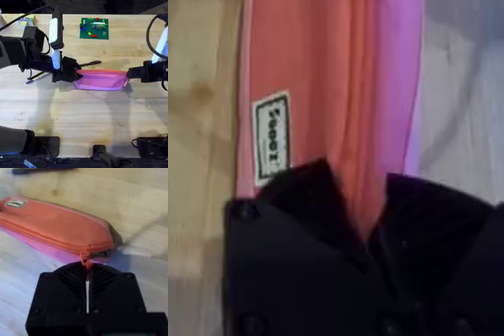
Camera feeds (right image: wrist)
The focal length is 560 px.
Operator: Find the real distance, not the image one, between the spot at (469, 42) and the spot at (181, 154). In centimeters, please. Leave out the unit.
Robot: 16.4
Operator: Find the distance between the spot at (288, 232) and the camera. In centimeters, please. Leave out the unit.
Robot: 15.0
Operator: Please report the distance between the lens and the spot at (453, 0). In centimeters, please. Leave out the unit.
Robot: 32.2
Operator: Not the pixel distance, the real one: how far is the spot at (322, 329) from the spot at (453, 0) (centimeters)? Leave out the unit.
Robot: 24.6
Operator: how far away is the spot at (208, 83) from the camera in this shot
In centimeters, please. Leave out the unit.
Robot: 27.5
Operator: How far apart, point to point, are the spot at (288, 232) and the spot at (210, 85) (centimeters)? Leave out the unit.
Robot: 14.6
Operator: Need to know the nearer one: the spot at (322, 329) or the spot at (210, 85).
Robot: spot at (322, 329)
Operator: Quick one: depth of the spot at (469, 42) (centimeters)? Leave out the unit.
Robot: 31.5
